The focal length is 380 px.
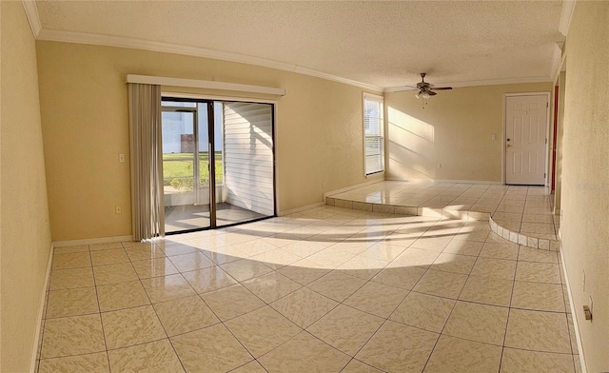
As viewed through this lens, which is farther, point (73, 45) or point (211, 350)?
point (73, 45)

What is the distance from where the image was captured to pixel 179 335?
2553mm

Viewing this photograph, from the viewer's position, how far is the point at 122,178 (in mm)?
4855

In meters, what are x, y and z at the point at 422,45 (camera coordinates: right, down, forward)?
(1.66, -1.98, 5.29)

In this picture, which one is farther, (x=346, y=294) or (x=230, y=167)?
(x=230, y=167)

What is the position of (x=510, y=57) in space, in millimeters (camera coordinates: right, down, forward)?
(3375, -2112, 6195)

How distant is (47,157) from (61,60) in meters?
1.15

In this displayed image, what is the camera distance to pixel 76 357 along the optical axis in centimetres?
230

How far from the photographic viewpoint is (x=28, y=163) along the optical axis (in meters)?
2.93

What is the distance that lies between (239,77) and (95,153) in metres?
2.28

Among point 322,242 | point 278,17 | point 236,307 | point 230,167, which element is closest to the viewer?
point 236,307

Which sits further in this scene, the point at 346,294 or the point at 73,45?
the point at 73,45

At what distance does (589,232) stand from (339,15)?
3116 millimetres

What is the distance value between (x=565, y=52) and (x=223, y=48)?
4.21 meters

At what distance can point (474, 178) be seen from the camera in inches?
357

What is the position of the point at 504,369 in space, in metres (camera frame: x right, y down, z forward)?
(1.10, 1.01, 2.08)

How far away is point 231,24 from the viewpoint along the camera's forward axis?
4266 millimetres

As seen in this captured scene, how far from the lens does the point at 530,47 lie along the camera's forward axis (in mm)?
5531

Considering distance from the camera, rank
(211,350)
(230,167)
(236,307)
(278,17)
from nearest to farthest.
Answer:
(211,350)
(236,307)
(278,17)
(230,167)

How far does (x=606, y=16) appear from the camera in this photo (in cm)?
174

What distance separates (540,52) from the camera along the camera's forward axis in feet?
19.3

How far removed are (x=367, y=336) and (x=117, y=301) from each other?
80.9 inches

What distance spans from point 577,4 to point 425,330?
2984mm
